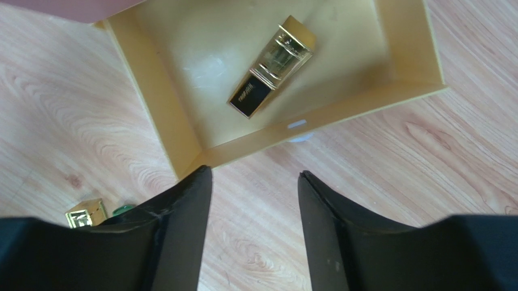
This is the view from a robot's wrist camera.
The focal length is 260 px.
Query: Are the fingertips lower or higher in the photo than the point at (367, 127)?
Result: Lower.
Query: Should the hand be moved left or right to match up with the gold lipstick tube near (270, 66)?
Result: Right.
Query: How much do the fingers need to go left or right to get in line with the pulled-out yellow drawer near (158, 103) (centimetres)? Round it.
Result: Left: 7 centimetres.
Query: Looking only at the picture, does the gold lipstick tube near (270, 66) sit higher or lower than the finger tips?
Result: Higher.
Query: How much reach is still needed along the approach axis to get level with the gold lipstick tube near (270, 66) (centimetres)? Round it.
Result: 8 centimetres.
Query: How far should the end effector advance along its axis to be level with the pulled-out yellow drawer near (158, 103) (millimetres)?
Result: 60 millimetres.
